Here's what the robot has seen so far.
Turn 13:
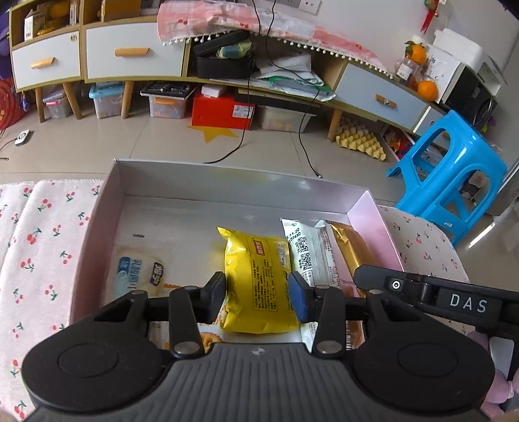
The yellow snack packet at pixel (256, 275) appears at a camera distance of 16.1 cm.
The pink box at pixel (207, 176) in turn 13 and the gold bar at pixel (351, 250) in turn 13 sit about 14.4 cm from each other.
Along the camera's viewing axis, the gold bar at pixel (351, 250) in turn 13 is 20.8 cm out.
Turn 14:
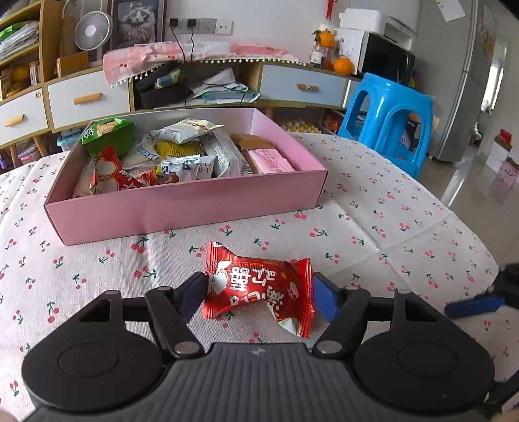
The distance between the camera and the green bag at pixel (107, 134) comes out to 18.8 cm.
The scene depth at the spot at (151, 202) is 16.8 cm.
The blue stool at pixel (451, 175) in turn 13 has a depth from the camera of 61.1 cm.
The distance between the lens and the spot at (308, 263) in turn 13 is 18.3 cm.
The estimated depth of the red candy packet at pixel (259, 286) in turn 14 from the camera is 12.9 cm.
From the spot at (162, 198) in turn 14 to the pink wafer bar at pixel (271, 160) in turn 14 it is 12.7 cm.
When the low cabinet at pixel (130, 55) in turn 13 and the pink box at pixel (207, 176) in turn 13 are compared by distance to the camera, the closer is the pink box.
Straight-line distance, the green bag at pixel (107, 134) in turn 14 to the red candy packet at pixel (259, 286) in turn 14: 19.5 cm.
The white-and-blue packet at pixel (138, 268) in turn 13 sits 14.6 cm from the camera.
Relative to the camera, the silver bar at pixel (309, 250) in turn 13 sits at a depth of 18.8 cm.
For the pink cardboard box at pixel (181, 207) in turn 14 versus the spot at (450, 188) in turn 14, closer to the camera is the pink cardboard box at pixel (181, 207) in turn 14.
